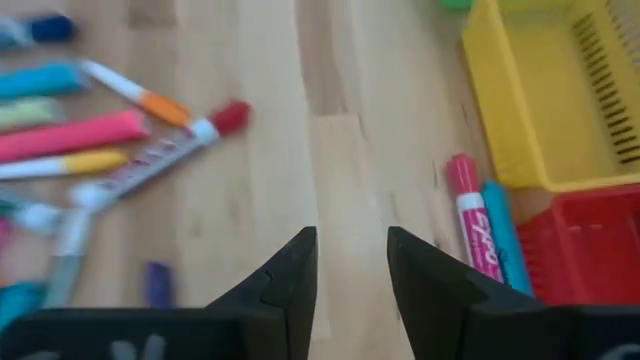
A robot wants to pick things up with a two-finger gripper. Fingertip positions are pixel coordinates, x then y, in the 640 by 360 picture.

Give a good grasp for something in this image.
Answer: [[133, 287], [190, 276]]

